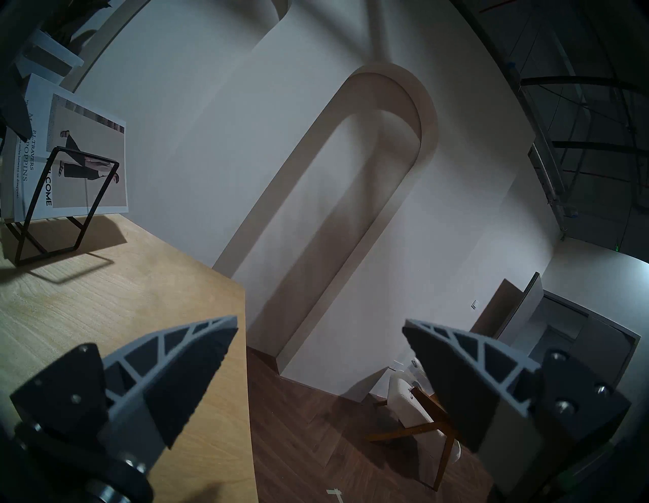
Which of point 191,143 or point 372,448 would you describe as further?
point 372,448

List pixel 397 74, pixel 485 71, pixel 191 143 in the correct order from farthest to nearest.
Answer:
pixel 485 71 > pixel 397 74 > pixel 191 143

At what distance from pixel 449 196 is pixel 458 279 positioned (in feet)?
3.17

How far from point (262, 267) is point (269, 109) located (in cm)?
97.2

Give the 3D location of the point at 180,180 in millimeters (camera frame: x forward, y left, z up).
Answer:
(1214, 729, 366)

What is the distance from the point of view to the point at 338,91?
59.70 inches

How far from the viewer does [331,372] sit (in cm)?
183.7

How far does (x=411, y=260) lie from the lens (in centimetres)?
180.5

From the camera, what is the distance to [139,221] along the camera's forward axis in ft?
3.93

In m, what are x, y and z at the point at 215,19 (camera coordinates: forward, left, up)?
(1.170, 0.616, 1.354)

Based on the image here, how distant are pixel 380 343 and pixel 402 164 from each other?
139.4cm

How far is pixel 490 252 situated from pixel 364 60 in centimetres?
215.4

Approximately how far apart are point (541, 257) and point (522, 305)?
938mm

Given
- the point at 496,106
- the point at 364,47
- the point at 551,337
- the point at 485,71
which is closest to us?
the point at 364,47

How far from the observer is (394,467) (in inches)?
56.36

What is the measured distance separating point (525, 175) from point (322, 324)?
8.604ft

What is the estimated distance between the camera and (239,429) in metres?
0.24

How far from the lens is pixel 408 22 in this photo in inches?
52.39

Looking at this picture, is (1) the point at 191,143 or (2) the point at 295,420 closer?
(1) the point at 191,143

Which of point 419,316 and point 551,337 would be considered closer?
point 419,316

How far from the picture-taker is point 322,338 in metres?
1.73

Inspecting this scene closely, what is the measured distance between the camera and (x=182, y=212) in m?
1.26

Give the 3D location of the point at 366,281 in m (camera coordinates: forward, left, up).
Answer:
(1.723, -0.322, -0.212)
